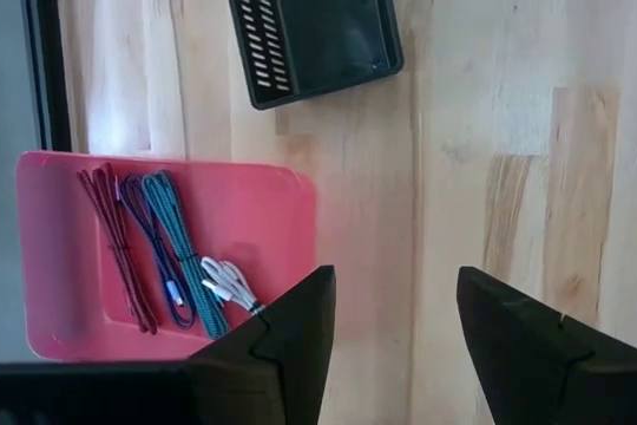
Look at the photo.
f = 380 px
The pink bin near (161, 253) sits 322 millimetres from the gripper's fingertips.
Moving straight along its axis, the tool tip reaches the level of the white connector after 204 millimetres.
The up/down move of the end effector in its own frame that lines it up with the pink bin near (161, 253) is 101 millimetres down.
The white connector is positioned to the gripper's left.
